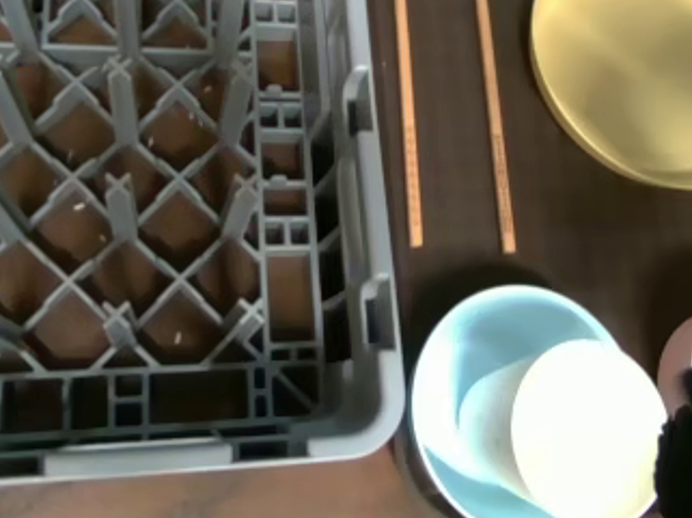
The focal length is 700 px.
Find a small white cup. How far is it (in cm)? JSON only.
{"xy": [561, 415], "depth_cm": 29.6}
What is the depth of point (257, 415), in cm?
34.5
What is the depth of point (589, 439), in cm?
29.6
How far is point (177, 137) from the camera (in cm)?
38.5
